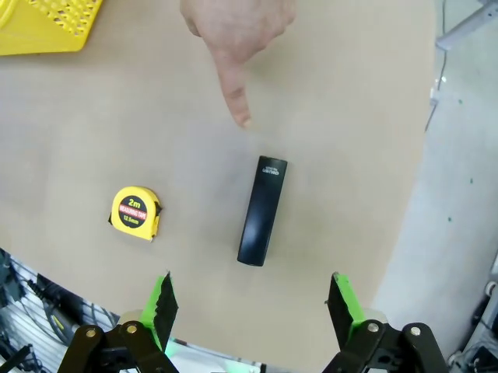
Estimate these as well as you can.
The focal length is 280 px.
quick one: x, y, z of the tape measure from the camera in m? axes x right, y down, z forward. (-0.135, 0.023, 0.314)
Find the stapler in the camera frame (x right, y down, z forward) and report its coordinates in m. (0.015, 0.017, 0.281)
